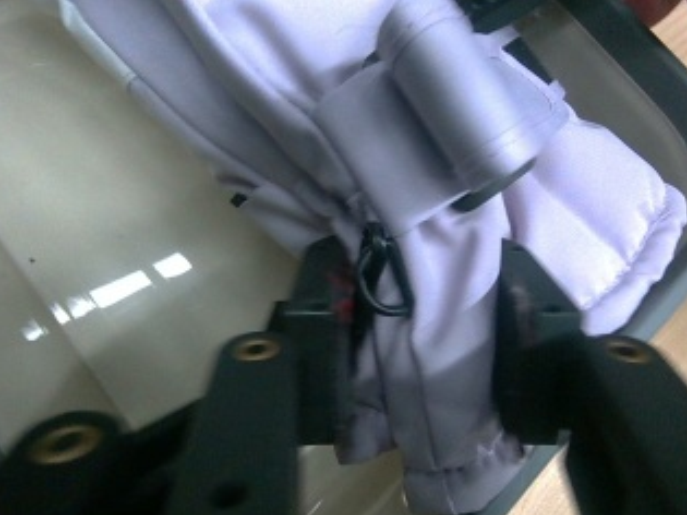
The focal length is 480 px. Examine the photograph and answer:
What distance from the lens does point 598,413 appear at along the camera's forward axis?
61 millimetres

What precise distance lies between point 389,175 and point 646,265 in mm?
78

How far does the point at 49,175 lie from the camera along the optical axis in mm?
178

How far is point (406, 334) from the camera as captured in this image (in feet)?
0.289

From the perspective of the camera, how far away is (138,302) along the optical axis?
0.555ft

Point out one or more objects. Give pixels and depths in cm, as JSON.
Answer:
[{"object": "bunched cuff", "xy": [430, 367], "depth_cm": 8.5}]

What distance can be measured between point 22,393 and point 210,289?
2.53 inches

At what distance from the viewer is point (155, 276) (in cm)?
17.3

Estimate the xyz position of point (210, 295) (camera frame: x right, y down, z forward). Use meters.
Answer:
(-0.048, 0.014, 0.175)

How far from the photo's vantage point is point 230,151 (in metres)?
0.102

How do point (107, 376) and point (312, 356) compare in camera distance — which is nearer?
point (312, 356)

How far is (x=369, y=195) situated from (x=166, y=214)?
121 mm

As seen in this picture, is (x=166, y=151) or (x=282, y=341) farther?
(x=166, y=151)

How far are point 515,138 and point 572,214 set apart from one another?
0.149 ft

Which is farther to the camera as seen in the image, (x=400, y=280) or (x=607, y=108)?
(x=607, y=108)

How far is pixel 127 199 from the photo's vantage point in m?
0.181

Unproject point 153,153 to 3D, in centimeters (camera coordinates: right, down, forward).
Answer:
(-7.4, -4.1, 19.0)

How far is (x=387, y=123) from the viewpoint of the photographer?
0.082 meters
